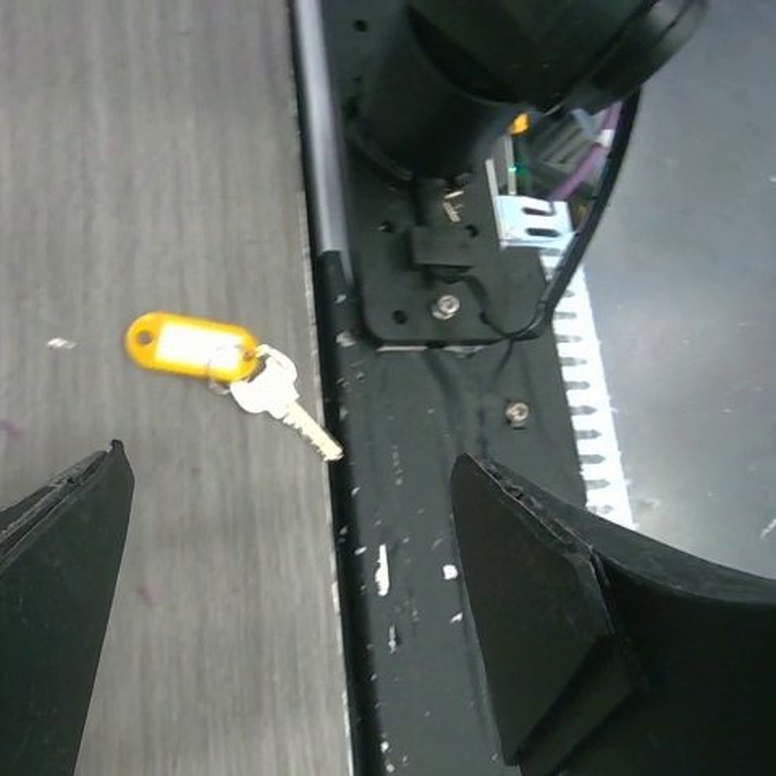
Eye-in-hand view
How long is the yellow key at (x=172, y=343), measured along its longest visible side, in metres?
Approx. 0.049 metres
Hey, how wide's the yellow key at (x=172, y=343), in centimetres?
Approx. 2.2 centimetres
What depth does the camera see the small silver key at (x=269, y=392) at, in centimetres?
Approx. 24.1 centimetres
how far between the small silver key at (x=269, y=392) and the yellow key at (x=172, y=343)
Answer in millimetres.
Approx. 40 millimetres
